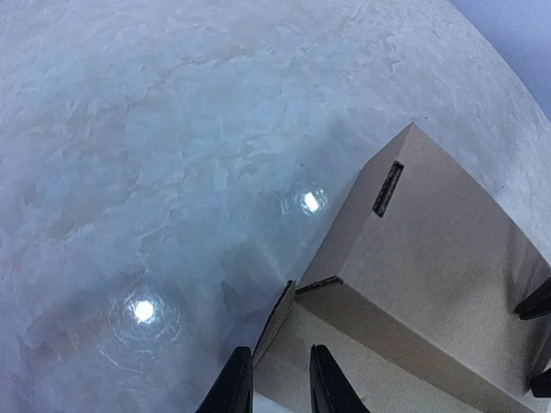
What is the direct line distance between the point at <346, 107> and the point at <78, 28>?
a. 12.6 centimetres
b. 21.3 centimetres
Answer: b. 21.3 centimetres
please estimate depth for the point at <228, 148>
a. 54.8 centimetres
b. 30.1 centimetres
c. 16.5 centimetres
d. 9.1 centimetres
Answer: c. 16.5 centimetres
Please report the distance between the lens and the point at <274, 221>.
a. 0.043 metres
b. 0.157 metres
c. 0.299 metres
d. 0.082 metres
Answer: b. 0.157 metres
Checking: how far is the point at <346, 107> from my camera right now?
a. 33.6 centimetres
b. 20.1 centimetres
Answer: b. 20.1 centimetres
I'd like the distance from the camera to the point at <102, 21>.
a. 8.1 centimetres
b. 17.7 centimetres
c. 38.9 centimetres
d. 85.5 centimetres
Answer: b. 17.7 centimetres
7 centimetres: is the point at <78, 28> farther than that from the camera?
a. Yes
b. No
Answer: a. Yes
